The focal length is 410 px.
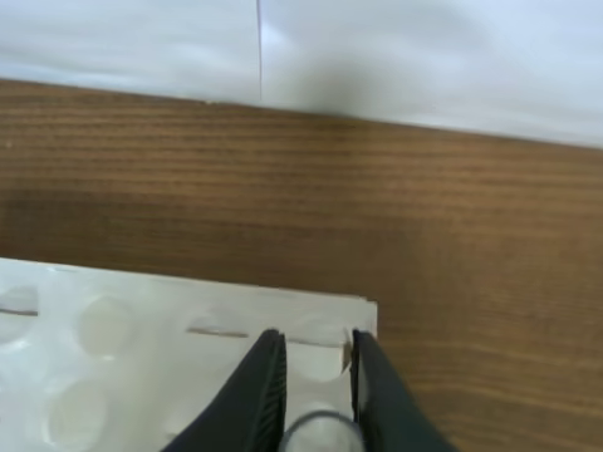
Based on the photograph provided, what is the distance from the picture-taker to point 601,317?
0.22 metres

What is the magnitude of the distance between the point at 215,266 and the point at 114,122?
114 mm

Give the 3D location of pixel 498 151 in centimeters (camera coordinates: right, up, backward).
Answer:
(12.7, 4.8, -26.0)

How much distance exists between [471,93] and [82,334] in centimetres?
23.1

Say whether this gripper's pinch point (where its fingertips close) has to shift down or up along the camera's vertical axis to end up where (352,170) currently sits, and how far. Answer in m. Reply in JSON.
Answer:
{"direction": "up", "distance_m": 0.064}

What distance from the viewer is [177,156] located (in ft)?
0.81

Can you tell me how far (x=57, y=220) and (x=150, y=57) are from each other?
0.10 meters

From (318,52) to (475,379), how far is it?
7.46 inches

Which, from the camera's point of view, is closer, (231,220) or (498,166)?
(231,220)

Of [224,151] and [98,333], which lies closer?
[98,333]

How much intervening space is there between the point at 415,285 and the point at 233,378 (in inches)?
6.39

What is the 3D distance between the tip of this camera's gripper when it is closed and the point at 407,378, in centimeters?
12.4

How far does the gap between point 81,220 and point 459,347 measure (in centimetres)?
21.3

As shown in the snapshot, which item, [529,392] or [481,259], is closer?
[529,392]

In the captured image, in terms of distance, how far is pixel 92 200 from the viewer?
9.15 inches

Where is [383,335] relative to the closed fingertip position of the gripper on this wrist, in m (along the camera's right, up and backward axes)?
(0.038, -0.027, -0.112)

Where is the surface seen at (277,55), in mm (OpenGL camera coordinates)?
(-13, 93, -226)

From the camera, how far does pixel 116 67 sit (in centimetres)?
24.6

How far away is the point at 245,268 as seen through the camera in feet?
0.72

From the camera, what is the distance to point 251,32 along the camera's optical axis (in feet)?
0.70

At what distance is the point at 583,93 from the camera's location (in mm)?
226

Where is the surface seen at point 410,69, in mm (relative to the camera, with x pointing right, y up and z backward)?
(60, 86, -224)

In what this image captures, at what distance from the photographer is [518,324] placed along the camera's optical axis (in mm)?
215

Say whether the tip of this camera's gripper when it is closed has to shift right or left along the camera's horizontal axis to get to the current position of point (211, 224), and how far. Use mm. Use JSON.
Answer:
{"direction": "left", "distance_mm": 54}

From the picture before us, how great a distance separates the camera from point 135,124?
0.835ft

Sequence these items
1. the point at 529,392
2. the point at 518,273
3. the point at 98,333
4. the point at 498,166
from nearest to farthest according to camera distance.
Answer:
the point at 98,333 < the point at 529,392 < the point at 518,273 < the point at 498,166

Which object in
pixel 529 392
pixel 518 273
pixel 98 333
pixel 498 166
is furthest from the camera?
pixel 498 166
